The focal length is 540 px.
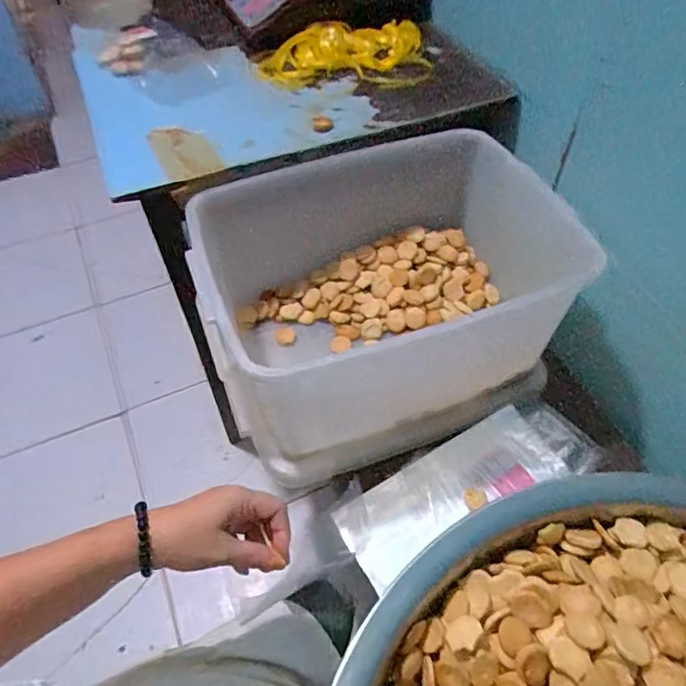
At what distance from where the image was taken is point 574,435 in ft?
2.578

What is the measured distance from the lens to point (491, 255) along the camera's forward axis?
911 mm

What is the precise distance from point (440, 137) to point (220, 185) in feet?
1.102

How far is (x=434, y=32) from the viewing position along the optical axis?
0.870 m

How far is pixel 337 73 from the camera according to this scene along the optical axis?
87.2cm

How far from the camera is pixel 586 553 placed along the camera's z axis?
523 mm

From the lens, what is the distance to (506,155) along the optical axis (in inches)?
32.20

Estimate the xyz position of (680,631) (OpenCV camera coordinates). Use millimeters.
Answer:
(298, 255, 473)

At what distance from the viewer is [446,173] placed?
841 millimetres

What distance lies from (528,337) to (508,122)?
0.341m

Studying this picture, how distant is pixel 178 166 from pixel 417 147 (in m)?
0.386

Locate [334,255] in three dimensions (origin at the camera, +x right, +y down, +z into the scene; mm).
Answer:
(-14, -147, 895)

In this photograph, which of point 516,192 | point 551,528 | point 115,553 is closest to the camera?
point 115,553

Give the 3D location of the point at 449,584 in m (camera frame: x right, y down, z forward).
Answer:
(0.099, 0.225, 0.499)

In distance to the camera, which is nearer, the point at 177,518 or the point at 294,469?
the point at 177,518

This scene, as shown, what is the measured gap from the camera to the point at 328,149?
0.752 m

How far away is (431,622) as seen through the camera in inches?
19.42

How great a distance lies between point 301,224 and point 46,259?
1.345ft

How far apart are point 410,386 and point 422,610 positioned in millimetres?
302

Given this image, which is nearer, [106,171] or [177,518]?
[177,518]

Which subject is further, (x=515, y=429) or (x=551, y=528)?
(x=515, y=429)

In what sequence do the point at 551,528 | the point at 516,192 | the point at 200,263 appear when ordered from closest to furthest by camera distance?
the point at 551,528 → the point at 200,263 → the point at 516,192

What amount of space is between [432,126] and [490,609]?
0.641m
